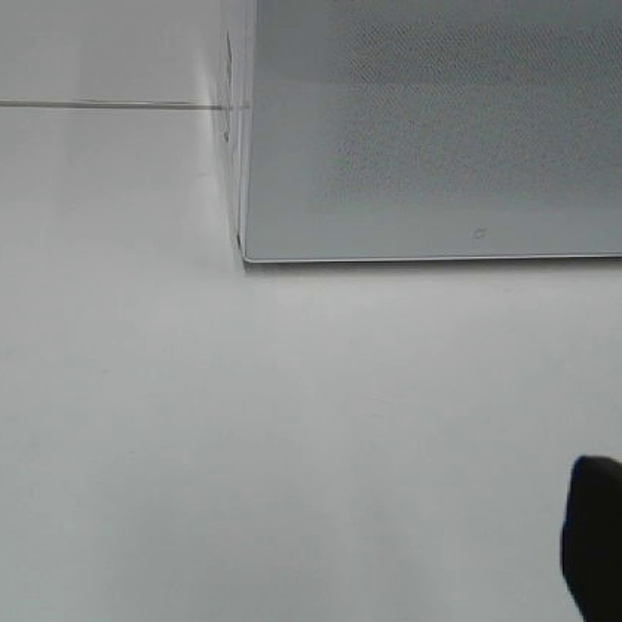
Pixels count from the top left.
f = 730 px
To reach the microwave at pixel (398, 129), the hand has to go right.
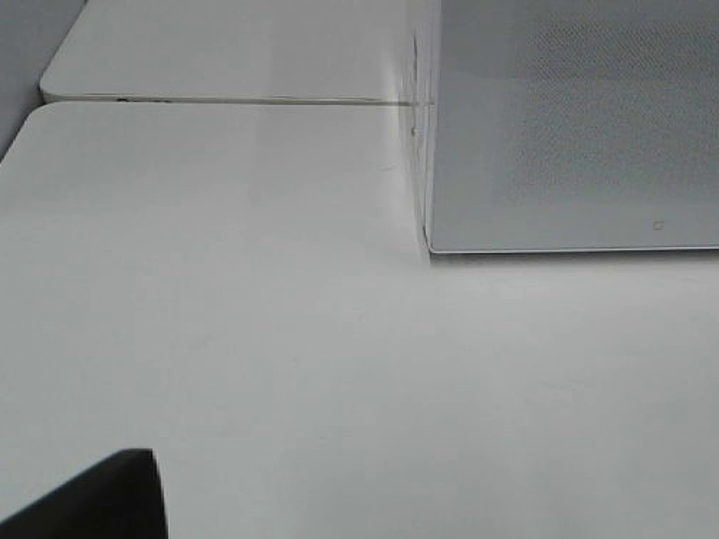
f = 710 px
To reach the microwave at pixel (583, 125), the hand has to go right.
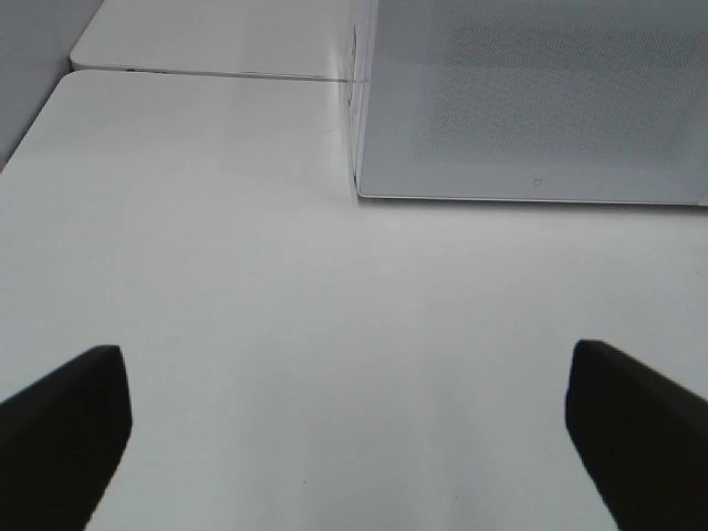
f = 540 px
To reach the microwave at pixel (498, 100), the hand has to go right.
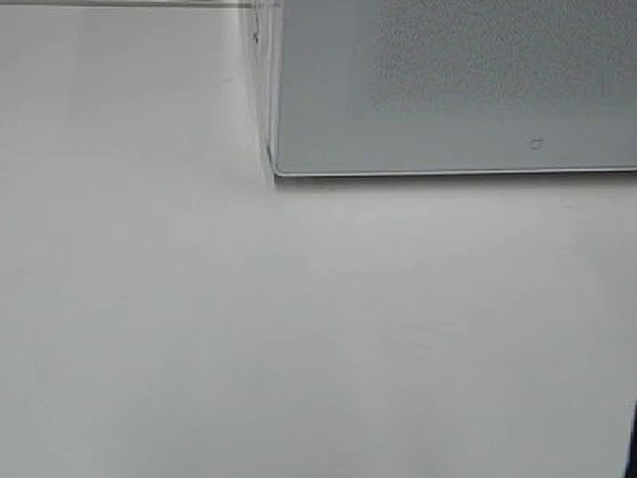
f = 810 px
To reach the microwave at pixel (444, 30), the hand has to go right.
